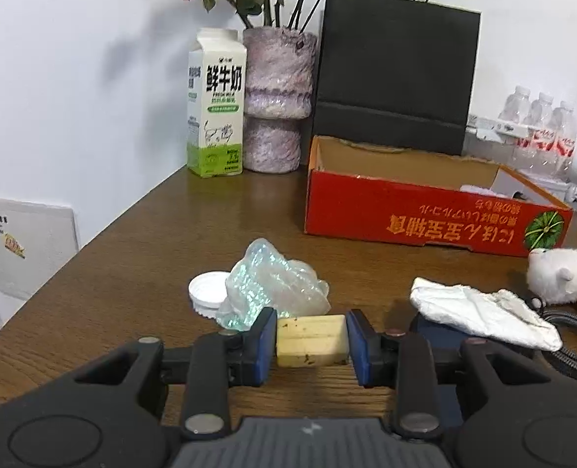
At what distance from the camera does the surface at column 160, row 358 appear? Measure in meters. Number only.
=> 0.09
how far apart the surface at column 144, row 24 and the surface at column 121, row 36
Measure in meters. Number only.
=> 0.06
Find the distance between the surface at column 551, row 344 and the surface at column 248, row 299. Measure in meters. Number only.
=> 0.20
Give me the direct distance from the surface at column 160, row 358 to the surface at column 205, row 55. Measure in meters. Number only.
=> 0.49
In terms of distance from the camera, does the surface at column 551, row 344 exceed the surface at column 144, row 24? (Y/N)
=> N
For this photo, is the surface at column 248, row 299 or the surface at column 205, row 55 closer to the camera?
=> surface at column 248, row 299
